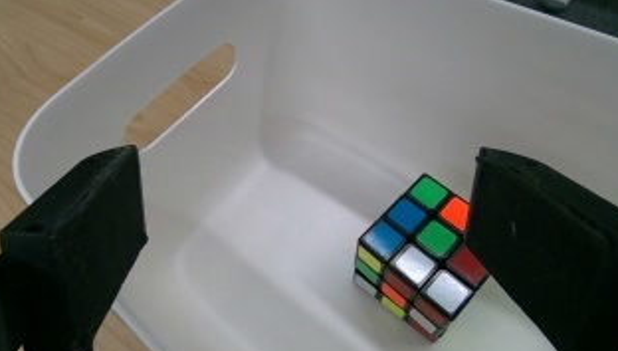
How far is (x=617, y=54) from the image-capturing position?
0.17m

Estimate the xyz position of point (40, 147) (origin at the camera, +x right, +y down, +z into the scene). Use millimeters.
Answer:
(-110, -11, 166)

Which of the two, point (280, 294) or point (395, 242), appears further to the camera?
point (280, 294)

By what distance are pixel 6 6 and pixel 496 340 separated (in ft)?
1.89

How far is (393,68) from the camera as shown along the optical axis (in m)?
0.24

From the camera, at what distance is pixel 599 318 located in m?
0.07

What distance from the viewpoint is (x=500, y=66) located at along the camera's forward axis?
0.672 feet

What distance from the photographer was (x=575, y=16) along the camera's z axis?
1346mm

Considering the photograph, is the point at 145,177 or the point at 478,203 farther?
the point at 145,177

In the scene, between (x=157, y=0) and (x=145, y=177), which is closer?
(x=145, y=177)

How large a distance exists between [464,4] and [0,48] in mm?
460

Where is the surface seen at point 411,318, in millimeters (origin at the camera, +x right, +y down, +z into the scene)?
(54, 77, 241)

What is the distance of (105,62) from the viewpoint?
183 millimetres

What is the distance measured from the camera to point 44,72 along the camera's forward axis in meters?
0.40

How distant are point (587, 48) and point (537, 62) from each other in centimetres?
1.9

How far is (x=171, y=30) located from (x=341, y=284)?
177 millimetres

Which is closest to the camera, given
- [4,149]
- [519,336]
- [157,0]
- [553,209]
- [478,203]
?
[553,209]

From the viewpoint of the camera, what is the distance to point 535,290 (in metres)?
0.08

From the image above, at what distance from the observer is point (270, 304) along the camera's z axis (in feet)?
0.88

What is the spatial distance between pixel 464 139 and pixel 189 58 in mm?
157

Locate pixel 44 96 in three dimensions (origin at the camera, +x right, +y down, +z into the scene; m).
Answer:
(-0.248, -0.074, 0.379)

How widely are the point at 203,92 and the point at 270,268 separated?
0.567 feet

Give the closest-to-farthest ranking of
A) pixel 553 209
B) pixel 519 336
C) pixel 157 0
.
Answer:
pixel 553 209, pixel 519 336, pixel 157 0
